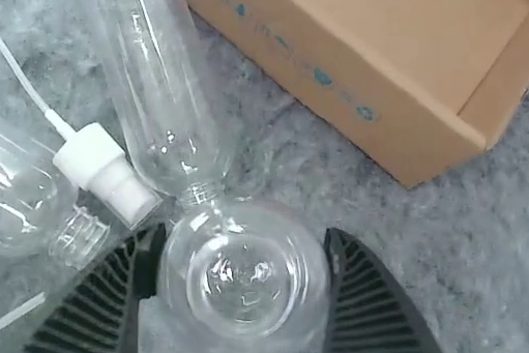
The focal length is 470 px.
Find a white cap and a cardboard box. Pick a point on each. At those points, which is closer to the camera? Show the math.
White cap: pixel (90, 159), depth ~ 18.5 cm
Cardboard box: pixel (382, 23), depth ~ 25.4 cm
Compare the depths: 18.5 < 25.4
Closer to the camera: white cap
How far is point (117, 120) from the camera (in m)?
0.210
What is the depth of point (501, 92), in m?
0.207
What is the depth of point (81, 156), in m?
0.185
